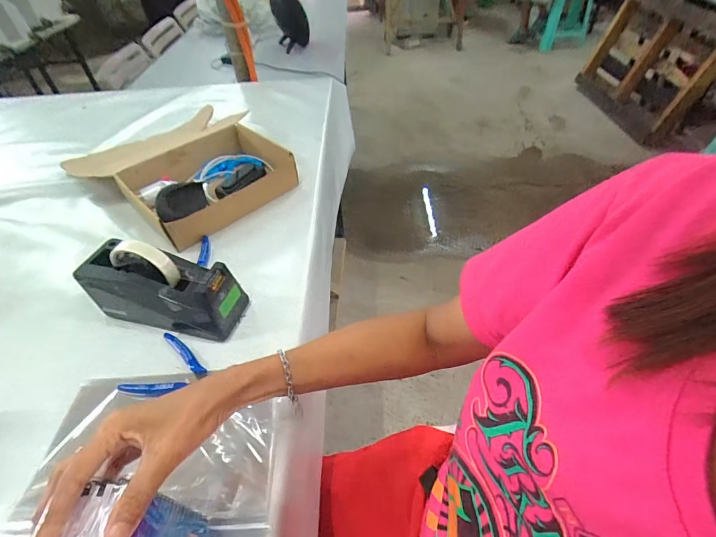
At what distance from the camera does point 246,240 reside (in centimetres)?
63.7

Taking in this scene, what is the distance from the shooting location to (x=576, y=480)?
0.197 metres

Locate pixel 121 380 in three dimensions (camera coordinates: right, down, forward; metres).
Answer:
(-0.295, 0.140, 0.468)

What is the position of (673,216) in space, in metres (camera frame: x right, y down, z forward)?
(0.163, -0.027, 0.194)

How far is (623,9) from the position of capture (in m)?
1.753

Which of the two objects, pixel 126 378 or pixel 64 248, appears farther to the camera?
pixel 64 248

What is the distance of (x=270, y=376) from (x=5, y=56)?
2.214 m

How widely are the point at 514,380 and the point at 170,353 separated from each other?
42.4 centimetres

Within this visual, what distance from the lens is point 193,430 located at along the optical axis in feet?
0.965

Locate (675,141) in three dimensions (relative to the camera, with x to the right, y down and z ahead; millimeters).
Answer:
(1531, -613, 1807)

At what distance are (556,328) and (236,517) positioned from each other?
0.339 m

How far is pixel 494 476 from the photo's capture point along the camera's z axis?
262 millimetres

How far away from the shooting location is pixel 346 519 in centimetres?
52.1

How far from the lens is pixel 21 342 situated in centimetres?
52.0

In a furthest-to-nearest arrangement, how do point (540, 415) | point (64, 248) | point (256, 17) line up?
point (256, 17) > point (64, 248) > point (540, 415)

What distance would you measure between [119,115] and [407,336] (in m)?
1.107

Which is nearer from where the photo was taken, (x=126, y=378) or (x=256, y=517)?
(x=256, y=517)

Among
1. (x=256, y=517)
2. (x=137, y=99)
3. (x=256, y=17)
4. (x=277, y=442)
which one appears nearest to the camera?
(x=256, y=517)

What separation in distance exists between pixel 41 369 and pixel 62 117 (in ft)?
2.856

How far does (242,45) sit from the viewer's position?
3.595 ft

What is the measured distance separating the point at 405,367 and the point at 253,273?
0.304m

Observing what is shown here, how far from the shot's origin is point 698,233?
185 mm

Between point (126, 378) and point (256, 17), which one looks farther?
point (256, 17)
